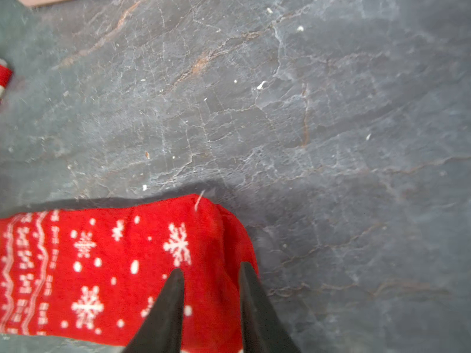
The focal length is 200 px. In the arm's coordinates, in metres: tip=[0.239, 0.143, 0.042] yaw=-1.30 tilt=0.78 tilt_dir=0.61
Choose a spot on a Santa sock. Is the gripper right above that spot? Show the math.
Santa sock: pixel (70, 272)
Where the gripper would land: (217, 277)
Error right in the picture ≈ -0.114 m
Error up in the picture ≈ -0.007 m, after correcting for the viewing angle (in raw pixels, the point is above the landing spot)
Picture right, in the arm's axes = (cos(yaw), sin(yaw)) = (cos(-1.30), sin(-1.30)) = (0.267, -0.964)
Picture up, in the arm's axes = (-sin(yaw), cos(yaw)) = (0.964, 0.267)
Move = error right * picture right + error up * picture up = -0.114 * (0.267, -0.964) + (-0.007) * (0.964, 0.267) = (-0.037, 0.108) m
Goal = tip + move = (0.239, 0.143) + (-0.037, 0.108) = (0.202, 0.251) m
Distance to move = sqrt((-0.037)^2 + 0.108^2) = 0.114 m
Lined up (within 0.02 m)? 0.114 >= 0.02, so no
